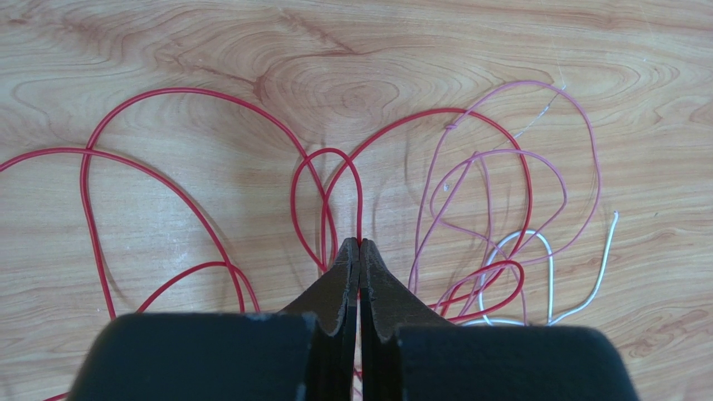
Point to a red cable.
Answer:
(192,91)

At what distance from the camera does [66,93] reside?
0.129 meters

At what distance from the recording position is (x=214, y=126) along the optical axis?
146 mm

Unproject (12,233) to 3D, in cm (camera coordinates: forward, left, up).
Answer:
(13.4, 13.1, -1.1)

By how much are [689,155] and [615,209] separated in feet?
0.215

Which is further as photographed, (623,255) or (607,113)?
(623,255)

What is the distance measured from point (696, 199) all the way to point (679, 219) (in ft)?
0.062

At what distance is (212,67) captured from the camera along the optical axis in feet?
0.461

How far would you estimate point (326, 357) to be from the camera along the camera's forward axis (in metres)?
0.046

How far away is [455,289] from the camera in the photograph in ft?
0.673

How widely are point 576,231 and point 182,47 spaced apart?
232 millimetres

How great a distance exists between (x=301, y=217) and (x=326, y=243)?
0.018m

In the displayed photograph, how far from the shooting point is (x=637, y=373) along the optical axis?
0.929 ft

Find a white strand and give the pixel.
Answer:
(542, 238)

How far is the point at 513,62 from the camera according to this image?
180 mm

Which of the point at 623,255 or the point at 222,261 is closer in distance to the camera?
the point at 222,261

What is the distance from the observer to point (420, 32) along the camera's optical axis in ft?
0.531

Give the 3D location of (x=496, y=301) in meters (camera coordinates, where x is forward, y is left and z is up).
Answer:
(0.217, -0.081, -0.058)

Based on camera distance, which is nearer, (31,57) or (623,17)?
(31,57)
